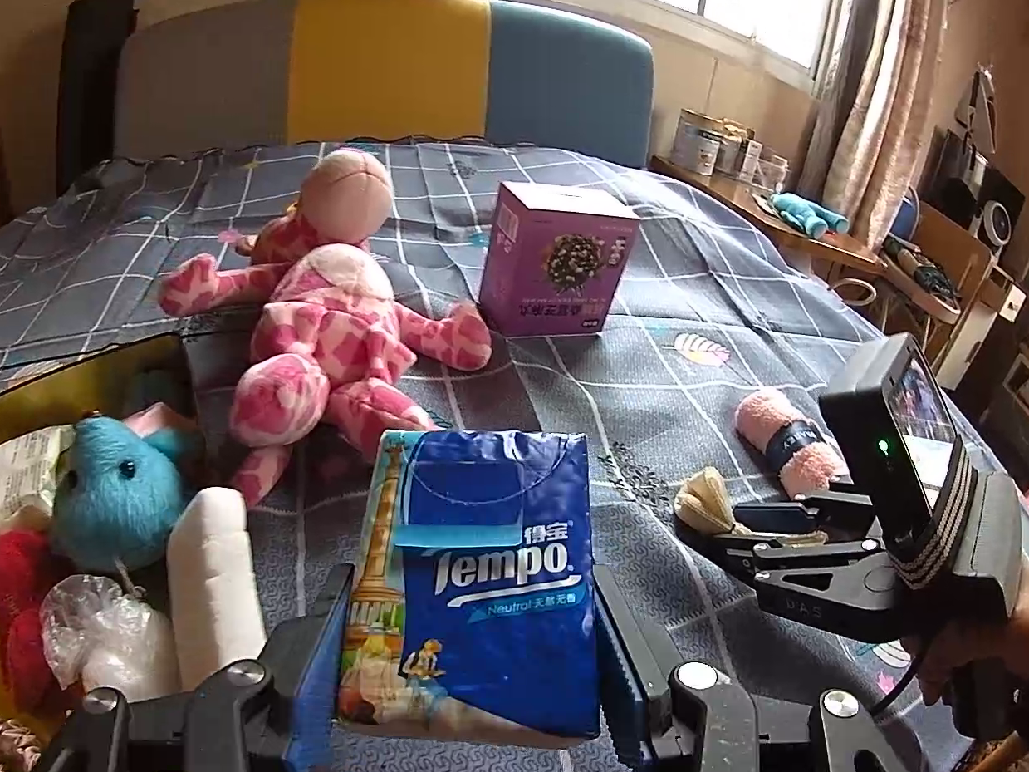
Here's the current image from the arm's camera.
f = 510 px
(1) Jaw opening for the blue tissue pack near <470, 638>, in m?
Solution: About 0.048 metres, judging by the image.
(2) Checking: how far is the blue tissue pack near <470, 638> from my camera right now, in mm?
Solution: That's 91 millimetres.
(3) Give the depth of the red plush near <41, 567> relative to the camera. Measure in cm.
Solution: Looks like 17.9 centimetres.
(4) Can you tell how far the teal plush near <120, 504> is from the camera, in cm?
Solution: It's about 18.3 centimetres away.
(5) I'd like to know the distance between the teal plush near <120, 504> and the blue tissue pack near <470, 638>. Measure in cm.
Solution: 17.7 centimetres or so.
